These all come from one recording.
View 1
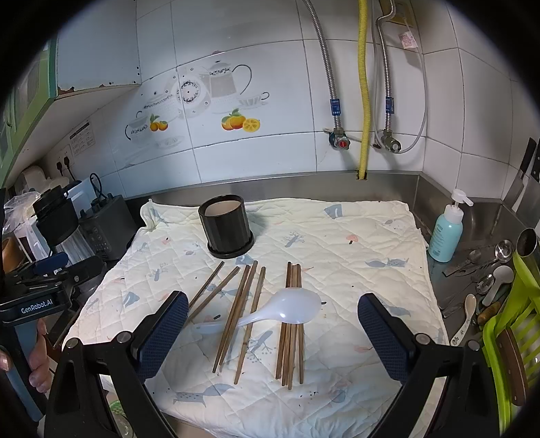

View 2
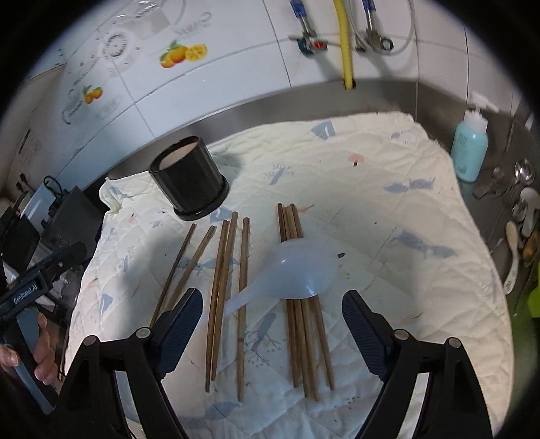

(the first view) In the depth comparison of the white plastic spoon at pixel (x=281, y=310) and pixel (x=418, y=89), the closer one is the white plastic spoon at pixel (x=281, y=310).
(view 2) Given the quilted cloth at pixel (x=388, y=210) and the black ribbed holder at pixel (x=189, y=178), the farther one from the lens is the black ribbed holder.
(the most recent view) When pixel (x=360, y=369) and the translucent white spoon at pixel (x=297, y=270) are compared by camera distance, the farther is the translucent white spoon at pixel (x=297, y=270).
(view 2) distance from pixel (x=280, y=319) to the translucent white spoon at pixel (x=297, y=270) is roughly 5.7 cm
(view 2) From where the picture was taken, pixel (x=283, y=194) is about 31.9 cm away.
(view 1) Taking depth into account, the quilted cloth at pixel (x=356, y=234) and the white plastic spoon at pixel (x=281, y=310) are 25.7 cm apart.
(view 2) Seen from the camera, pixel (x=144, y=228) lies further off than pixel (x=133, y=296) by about 10.1 cm.
